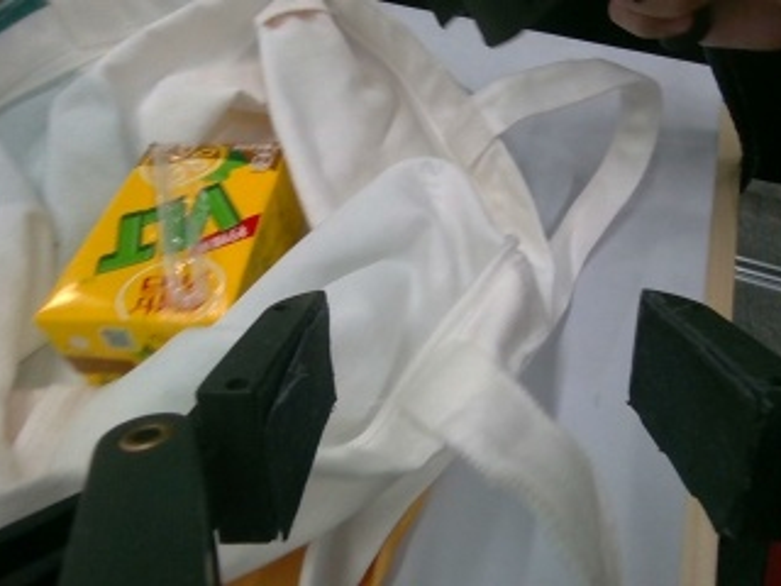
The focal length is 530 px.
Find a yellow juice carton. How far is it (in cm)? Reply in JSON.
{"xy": [201, 223], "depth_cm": 20.3}
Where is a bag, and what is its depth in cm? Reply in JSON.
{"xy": [113, 76], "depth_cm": 25.4}
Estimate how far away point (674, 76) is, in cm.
39.5
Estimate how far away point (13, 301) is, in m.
0.192
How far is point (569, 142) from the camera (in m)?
0.328
